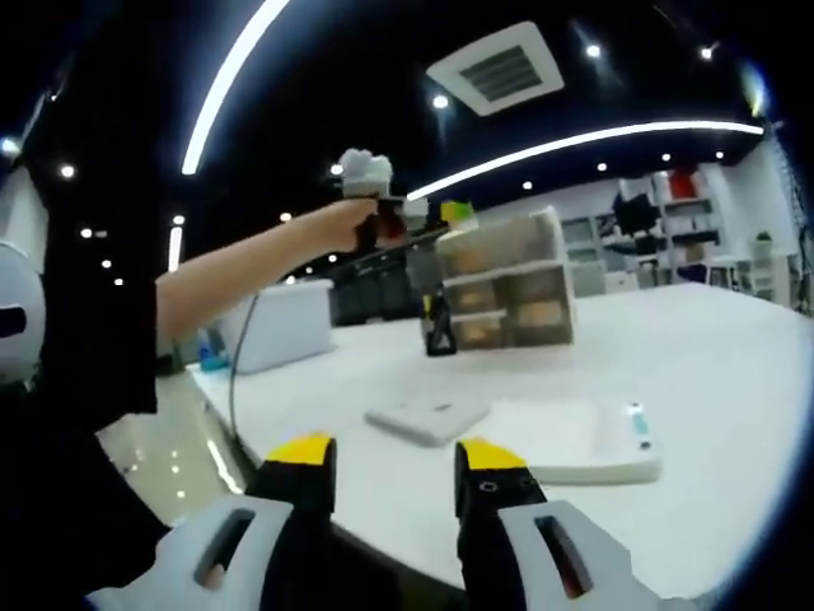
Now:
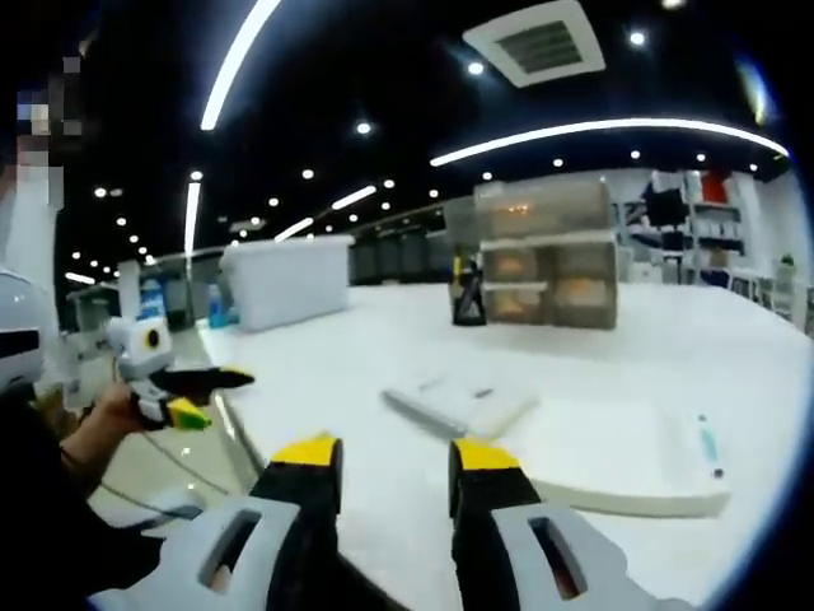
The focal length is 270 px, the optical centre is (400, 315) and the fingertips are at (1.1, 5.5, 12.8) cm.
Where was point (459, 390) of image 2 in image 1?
[428, 406]
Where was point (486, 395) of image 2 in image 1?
[446, 408]
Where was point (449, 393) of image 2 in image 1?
[420, 410]
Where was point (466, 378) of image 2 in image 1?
[438, 399]
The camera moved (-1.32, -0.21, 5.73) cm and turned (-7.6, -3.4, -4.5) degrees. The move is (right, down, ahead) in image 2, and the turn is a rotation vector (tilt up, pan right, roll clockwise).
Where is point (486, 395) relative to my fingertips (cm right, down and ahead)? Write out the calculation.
Match in image 1: (446, 408)
Lens distortion: too large to triangulate
Depth ≈ 20.7 cm
Right of the camera ≈ 7.1 cm
Down from the camera ≈ 6.6 cm
From the fingertips = (right, down, depth) - fingertips = (7.1, 6.6, 20.7) - (1.1, 5.5, 12.8) = (6.0, 1.1, 7.9) cm
Would the fingertips close on that exact spot? no
